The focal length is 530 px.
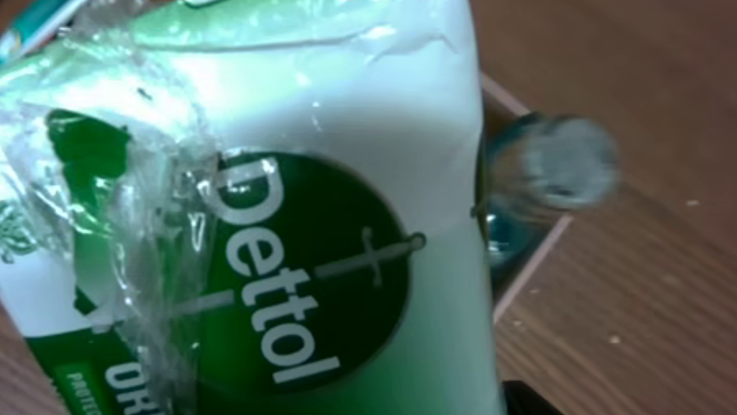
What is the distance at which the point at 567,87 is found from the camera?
1.246ft

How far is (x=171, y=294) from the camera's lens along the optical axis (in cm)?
5.6

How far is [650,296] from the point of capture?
1.163 ft

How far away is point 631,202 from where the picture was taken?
14.46 inches

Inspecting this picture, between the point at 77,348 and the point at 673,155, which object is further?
the point at 673,155

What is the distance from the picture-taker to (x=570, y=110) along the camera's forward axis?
0.376m

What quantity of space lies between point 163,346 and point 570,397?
329 millimetres

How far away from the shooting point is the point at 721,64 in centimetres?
40.0

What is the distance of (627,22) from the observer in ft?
1.305

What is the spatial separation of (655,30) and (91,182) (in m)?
0.437

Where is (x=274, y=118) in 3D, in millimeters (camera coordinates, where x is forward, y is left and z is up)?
(55, 10, 9)

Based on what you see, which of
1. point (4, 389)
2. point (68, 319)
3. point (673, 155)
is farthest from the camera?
point (673, 155)

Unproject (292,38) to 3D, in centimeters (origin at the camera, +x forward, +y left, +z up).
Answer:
(5.6, 0.8, 1.8)

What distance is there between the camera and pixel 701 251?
0.366 meters

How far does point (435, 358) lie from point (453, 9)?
3.9 cm

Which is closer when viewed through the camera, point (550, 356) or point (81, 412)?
point (81, 412)

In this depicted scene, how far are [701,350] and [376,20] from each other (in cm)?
37.9

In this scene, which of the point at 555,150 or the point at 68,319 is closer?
the point at 68,319

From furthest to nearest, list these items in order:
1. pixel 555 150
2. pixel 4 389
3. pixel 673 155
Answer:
pixel 673 155, pixel 4 389, pixel 555 150

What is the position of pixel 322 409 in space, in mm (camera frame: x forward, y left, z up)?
(60, 5, -23)

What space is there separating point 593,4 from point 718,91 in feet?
0.353

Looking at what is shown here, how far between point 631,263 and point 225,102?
14.09 inches

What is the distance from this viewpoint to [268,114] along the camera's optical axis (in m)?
0.055
